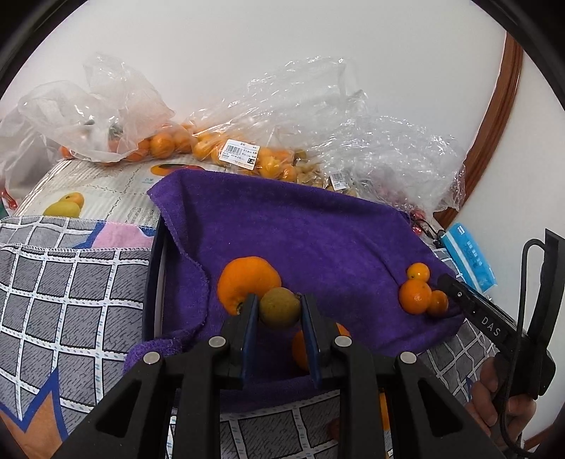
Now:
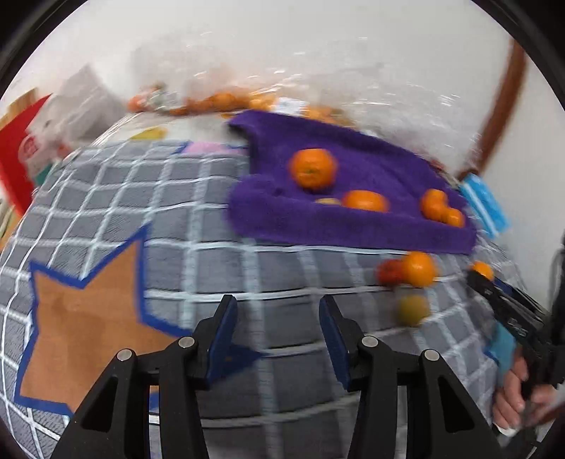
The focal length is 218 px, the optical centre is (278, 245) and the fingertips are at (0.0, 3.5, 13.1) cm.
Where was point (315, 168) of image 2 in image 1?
[242, 297]
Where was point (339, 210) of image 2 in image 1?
[281, 387]
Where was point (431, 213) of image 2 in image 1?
[412, 306]
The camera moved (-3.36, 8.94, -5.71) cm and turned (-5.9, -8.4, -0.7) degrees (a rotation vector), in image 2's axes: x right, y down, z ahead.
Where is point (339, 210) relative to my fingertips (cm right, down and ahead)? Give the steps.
Match in image 1: (281, 387)
Lens distortion: too large to triangulate
Depth: about 15.5 cm
Right of the camera: about 4.5 cm
Down from the camera: about -2.6 cm
From the fingertips = (right, down, depth) - fingertips = (4.5, -2.6, 15.5) - (0.0, 3.5, 13.1) = (4.5, -6.1, 2.4) cm
Between the fingers? no
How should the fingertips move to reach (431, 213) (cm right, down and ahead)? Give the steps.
Match in image 1: (412, 306)
Lens distortion: too large to triangulate
Depth: about 23.3 cm
Right of the camera: about 20.2 cm
Down from the camera: about -4.2 cm
From the fingertips = (right, down, depth) - fingertips = (20.2, -4.2, 23.3) - (0.0, 3.5, 13.1) = (20.2, -7.7, 10.2) cm
Between the fingers? no
